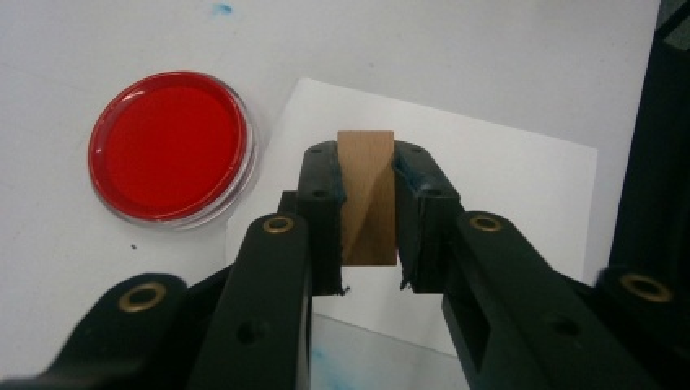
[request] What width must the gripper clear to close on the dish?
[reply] 3.0 inches
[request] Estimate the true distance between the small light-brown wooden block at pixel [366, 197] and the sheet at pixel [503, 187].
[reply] 3.6 inches
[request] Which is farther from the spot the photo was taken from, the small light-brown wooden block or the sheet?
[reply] The sheet
